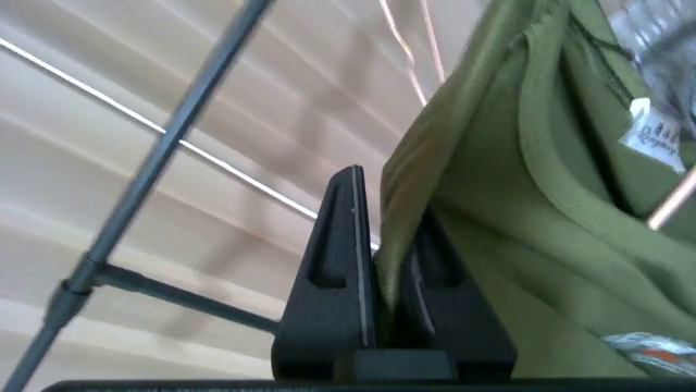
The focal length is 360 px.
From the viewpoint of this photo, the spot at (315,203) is 76.4 cm away.
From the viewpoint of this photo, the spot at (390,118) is 77.6 cm away.
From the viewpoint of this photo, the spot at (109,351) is 68.3 cm away.
